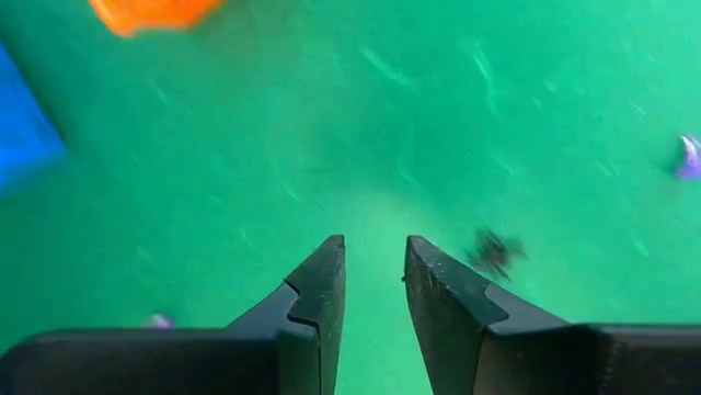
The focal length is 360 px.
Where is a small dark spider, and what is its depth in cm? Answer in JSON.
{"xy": [497, 250], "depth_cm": 22.1}
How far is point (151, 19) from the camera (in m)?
0.177
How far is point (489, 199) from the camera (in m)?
0.216
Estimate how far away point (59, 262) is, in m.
0.273
